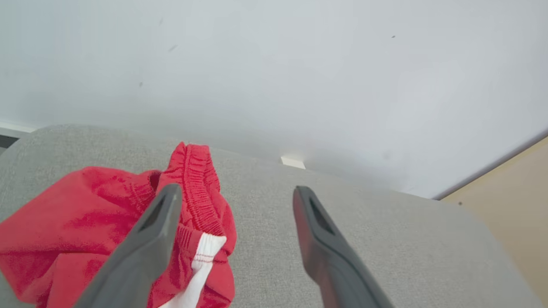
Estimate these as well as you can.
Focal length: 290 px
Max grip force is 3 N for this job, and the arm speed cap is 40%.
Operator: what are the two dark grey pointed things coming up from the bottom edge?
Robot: They're the gripper's fingers.
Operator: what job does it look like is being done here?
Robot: It looks like the crumpled fabric item is about to be picked up or handled.
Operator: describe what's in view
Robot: A crumpled red cloth item with a white strip lies on a grey fabric-looking surface against a pale wall, with two gripper fingers in the foreground.
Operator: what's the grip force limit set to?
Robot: The grip force limit is 3 N.
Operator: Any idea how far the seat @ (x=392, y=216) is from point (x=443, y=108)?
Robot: about 34.1 centimetres
